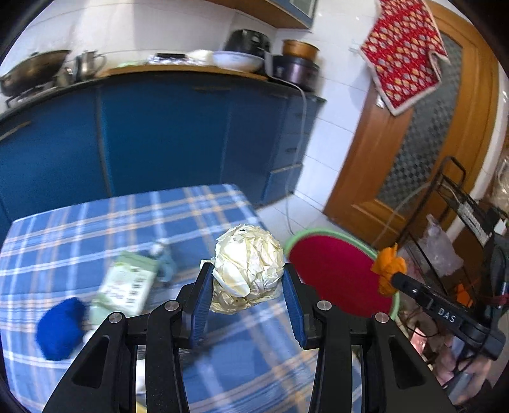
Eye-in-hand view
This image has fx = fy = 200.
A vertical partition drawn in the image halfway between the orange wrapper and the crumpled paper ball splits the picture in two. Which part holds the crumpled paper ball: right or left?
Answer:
left
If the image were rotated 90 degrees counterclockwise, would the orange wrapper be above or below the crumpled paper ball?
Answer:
above
